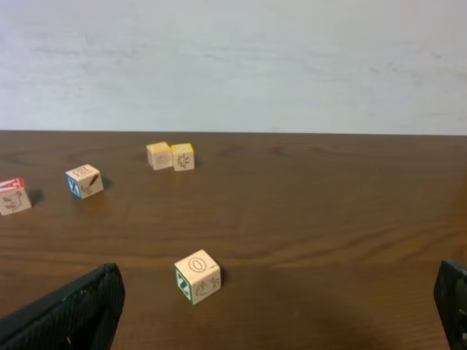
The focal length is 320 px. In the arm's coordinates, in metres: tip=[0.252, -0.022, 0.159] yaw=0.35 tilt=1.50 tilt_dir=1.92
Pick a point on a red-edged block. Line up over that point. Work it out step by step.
Red-edged block: at (10, 195)
Where the gripper would land: below the picture
Gap right in the picture: about -0.298 m
Gap up in the picture: about 0.236 m
Picture right, in the arm's axes = (cos(yaw), sin(yaw)) = (cos(0.35), sin(0.35)) = (0.939, 0.343)
Picture up, in the arm's axes = (-sin(yaw), cos(yaw)) = (-0.343, 0.939)
Move = gap right * picture right + gap up * picture up = -0.298 * (0.939, 0.343) + 0.236 * (-0.343, 0.939) = (-0.361, 0.119) m
New position = tip + move = (0.252, -0.022) + (-0.361, 0.119) = (-0.109, 0.097) m
Length of the move = sqrt((-0.361)^2 + 0.119^2) = 0.380 m
Lined up before the move (within 0.02 m)? 0.380 >= 0.02, so no
